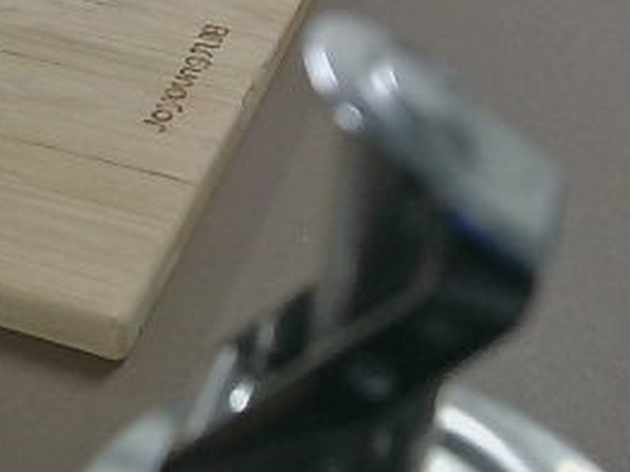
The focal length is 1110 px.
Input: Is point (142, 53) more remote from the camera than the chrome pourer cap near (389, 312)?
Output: Yes.
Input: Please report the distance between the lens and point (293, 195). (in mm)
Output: ~376 millimeters.
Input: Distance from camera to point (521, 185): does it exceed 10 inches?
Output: No.
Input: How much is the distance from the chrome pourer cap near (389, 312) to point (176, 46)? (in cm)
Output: ~28.0 centimeters.
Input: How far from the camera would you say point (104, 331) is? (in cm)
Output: ~30.7 centimeters.
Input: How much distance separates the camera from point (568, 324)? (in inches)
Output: ~13.6 inches.
